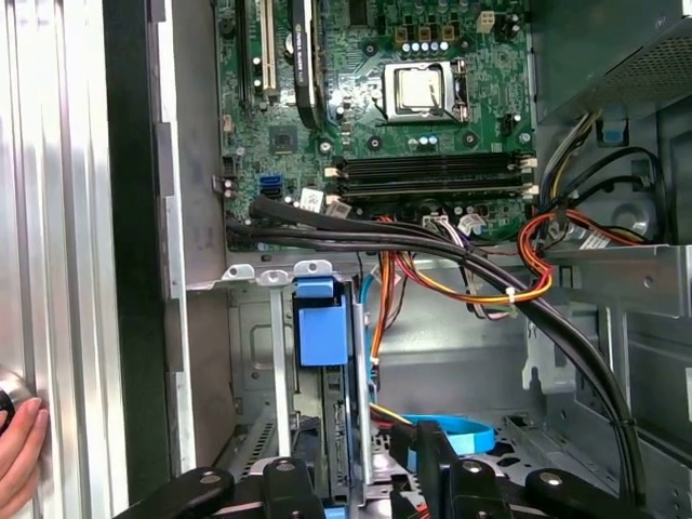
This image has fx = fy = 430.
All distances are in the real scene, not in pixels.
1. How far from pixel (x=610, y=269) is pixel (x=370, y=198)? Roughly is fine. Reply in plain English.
Around 0.16 metres.
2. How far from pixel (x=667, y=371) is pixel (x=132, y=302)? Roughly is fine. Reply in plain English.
Around 0.25 metres.
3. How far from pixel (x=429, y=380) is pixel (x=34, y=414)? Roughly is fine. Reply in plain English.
Around 0.32 metres.
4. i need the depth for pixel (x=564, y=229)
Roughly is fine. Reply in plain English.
Maybe 0.30 metres.
